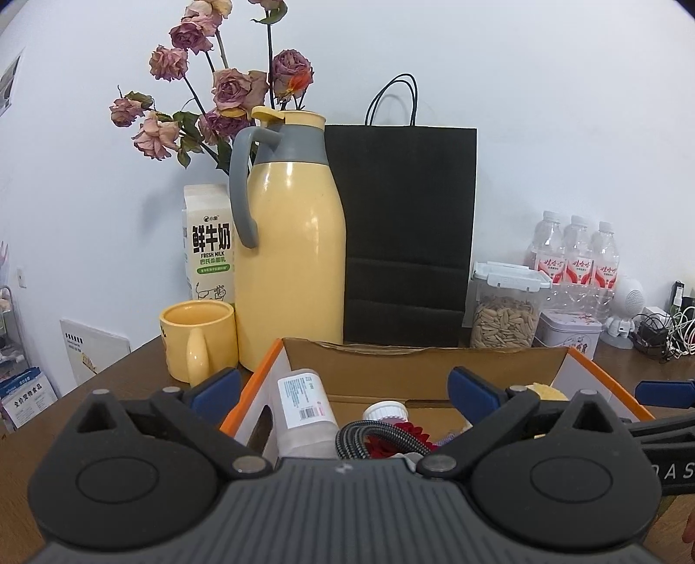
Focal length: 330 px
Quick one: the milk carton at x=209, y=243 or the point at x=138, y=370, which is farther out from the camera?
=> the milk carton at x=209, y=243
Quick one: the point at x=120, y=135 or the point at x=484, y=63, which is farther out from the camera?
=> the point at x=120, y=135
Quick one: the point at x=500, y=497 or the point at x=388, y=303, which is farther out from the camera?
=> the point at x=388, y=303
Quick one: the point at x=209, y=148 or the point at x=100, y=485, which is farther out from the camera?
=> the point at x=209, y=148
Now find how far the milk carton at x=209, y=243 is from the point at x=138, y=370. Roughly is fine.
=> 0.21 m
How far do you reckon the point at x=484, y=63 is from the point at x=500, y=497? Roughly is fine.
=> 0.64 m
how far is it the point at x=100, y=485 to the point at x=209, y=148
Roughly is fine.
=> 0.51 m
